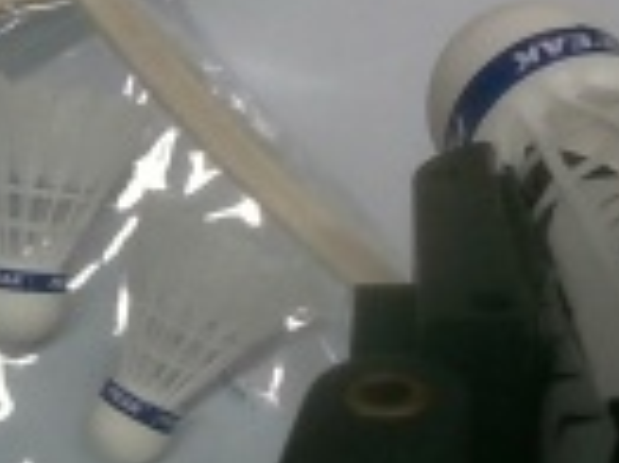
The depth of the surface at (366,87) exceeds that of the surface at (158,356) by 6.5 centimeters.
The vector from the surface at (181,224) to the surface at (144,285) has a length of 2.6 centimeters.
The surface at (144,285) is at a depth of 33.2 centimeters.
